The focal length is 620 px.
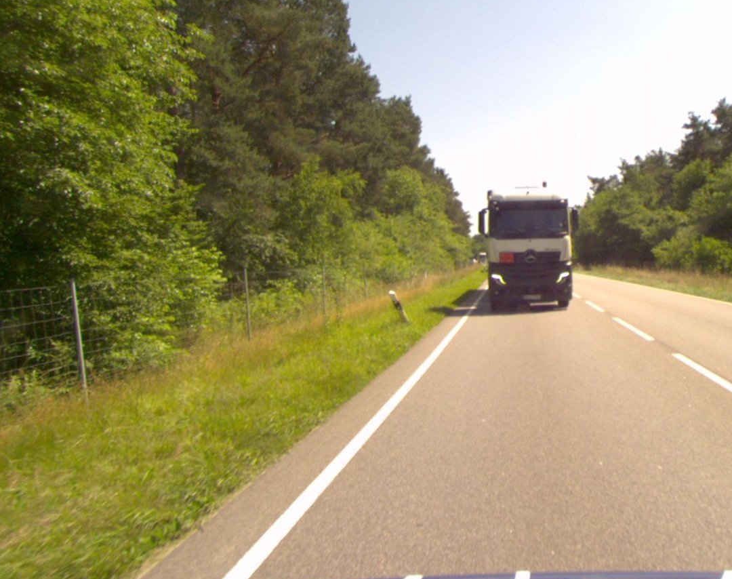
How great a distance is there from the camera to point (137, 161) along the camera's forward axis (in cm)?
957

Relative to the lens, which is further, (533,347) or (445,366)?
(533,347)

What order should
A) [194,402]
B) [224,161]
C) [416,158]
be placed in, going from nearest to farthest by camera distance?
[194,402]
[224,161]
[416,158]

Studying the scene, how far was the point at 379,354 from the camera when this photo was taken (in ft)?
34.5

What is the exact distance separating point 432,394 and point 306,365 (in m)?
3.59

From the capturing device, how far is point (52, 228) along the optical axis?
1322 cm

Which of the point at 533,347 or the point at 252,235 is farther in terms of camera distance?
the point at 252,235

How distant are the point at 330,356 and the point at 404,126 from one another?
198 ft

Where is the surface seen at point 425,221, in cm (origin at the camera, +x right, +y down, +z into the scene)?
(549, -601, 5489)

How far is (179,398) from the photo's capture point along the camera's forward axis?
8.57 metres

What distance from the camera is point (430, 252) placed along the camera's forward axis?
5381cm

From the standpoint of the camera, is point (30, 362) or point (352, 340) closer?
point (30, 362)

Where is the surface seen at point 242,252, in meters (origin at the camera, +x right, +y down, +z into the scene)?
(-4.37, -1.43, 25.38)

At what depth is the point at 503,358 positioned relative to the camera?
9.93m

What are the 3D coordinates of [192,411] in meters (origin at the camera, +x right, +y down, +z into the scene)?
(-1.80, 1.34, 7.60)

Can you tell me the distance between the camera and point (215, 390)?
8.65 meters

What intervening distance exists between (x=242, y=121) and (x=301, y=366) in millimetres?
18164

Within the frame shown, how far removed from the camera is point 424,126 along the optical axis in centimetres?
7039

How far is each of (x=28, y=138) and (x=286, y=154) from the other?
59.4 ft

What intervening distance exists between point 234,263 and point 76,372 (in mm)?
15728

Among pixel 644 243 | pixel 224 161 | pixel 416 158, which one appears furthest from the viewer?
pixel 416 158

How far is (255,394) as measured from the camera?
27.7 ft

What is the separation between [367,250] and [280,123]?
11.6 m
